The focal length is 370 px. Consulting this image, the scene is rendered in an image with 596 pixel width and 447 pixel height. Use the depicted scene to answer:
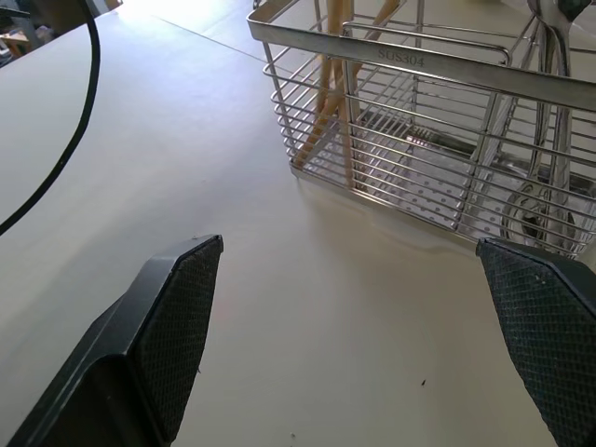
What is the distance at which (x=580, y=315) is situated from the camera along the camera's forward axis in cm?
6.3

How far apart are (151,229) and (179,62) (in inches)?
11.23

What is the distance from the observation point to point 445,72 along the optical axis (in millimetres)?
154

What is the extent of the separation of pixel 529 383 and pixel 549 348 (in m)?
0.012

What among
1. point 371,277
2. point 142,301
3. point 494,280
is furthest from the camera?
point 371,277

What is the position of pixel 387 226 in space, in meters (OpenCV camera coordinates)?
(0.072, 0.003, 0.279)

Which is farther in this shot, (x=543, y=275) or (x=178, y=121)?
(x=178, y=121)

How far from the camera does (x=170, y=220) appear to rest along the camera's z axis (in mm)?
316

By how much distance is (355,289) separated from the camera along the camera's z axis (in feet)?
0.819

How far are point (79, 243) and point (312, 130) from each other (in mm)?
221

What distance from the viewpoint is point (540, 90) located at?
0.139 m

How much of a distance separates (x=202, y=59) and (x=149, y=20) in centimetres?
19.9

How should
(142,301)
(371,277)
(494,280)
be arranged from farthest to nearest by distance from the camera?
(371,277) → (494,280) → (142,301)

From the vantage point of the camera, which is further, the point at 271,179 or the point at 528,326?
the point at 271,179

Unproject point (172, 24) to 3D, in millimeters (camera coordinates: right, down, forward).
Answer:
(-190, -313, 573)

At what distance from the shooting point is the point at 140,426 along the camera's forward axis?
6.2 centimetres

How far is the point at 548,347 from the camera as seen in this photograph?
7.1 cm

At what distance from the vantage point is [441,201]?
0.919ft

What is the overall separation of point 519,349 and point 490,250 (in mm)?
26

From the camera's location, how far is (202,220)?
31.0cm

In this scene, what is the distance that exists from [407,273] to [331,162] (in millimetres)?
104

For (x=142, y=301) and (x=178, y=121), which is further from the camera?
(x=178, y=121)

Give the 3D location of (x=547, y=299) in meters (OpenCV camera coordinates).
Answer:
(0.050, 0.015, 0.072)
